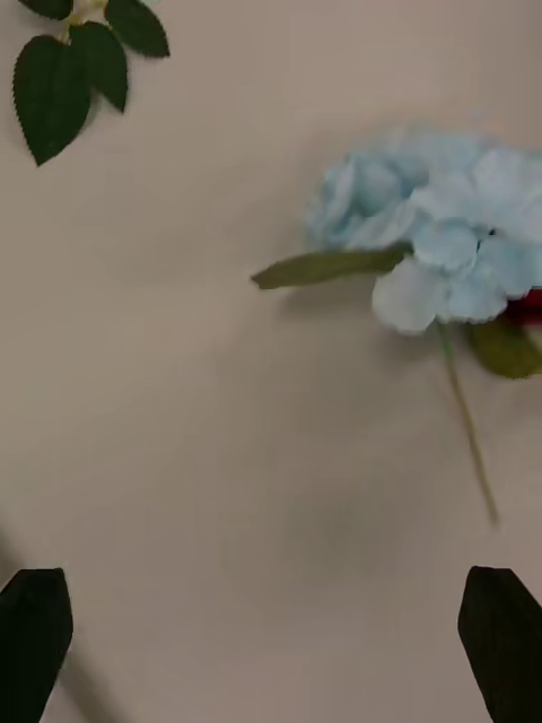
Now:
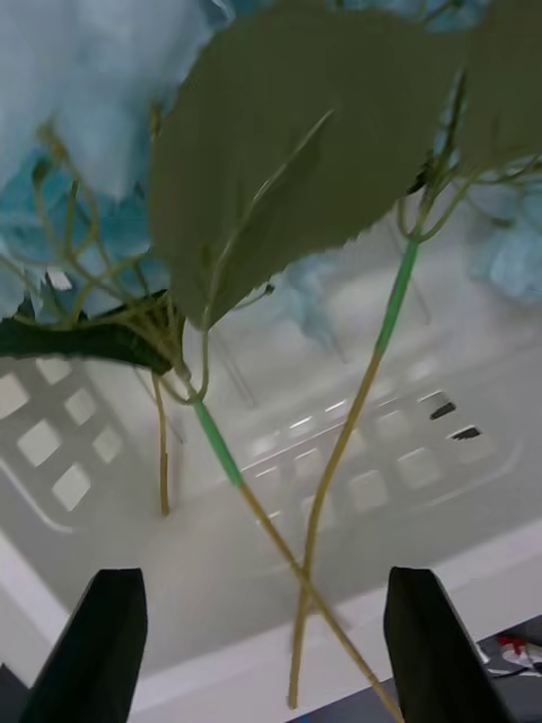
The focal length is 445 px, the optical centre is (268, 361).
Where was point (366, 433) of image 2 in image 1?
out of view
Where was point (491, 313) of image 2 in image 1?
out of view
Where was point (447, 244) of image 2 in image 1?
out of view
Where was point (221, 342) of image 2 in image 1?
out of view
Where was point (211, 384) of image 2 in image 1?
out of view
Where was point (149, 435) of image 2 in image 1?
out of view
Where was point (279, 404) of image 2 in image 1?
out of view
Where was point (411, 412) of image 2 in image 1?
out of view
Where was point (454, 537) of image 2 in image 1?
out of view
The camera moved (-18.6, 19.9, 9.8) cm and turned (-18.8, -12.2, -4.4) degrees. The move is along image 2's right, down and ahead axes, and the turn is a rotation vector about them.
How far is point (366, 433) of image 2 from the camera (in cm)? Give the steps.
Same point in image 1: out of view, so can't triangulate
Depth ≈ 24.3 cm
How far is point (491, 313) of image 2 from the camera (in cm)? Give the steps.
Same point in image 1: out of view, so can't triangulate
Depth ≈ 25.1 cm
